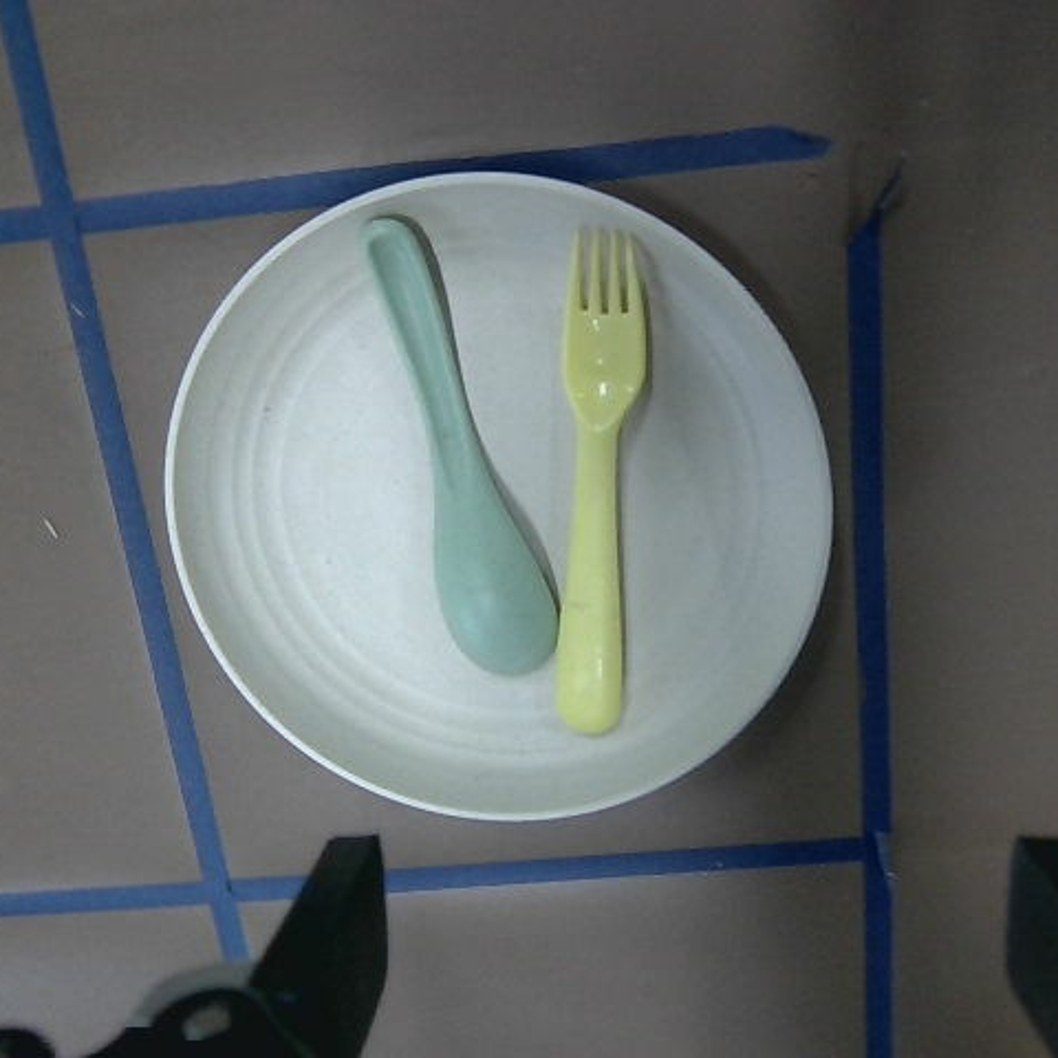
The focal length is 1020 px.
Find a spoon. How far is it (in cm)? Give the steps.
Location: (492, 589)
Opposite edges: (364, 234), (522, 674)
Size in the image = sqrt((522 - 364)**2 + (674 - 234)**2) = 468 px
Real size ~ 14.9 cm
Depth = focal length * real size / size in the image = 1020 * 14.9 / 468 = 32.5 cm
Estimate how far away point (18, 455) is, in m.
0.331
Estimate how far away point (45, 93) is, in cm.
29.8
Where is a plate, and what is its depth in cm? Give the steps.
Location: (298, 474)
Opposite edges: (166, 497), (829, 497)
Size in the image = 829 - 166 = 663 px
Real size ~ 20.4 cm
Depth = focal length * real size / size in the image = 1020 * 20.4 / 663 = 31.4 cm
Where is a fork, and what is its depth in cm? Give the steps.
Location: (607, 314)
Opposite edges: (596, 733), (607, 232)
Size in the image = sqrt((607 - 596)**2 + (733 - 232)**2) = 501 px
Real size ~ 16.0 cm
Depth = focal length * real size / size in the image = 1020 * 16.0 / 501 = 32.6 cm
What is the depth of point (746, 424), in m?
0.323
